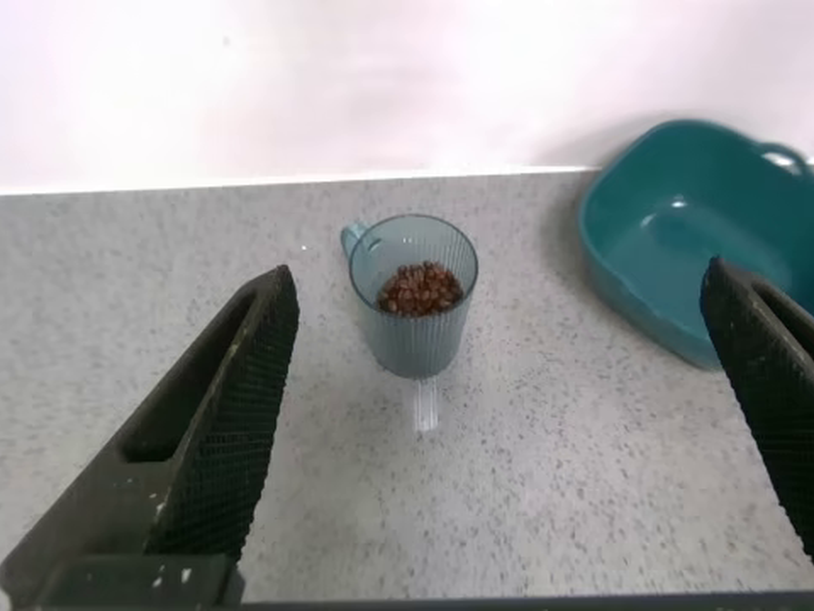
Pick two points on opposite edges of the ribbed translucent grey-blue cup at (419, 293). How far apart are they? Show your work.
True span: about 12.3 cm
Edges: (401, 215), (438, 372)
Apparent span = sqrt((438 - 401)^2 + (372 - 215)^2) = 161 px
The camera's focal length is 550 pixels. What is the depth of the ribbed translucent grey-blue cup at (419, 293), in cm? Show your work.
Depth = focal length * true span / apparent span = 550 * 12.3 / 161 = 42.0 cm
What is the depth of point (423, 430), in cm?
41.2
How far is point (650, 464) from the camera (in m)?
0.406
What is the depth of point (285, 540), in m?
0.367
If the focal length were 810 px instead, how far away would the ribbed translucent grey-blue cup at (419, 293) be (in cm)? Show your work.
Depth = focal length * true span / apparent span = 810 * 12.3 / 161 = 61.9 cm
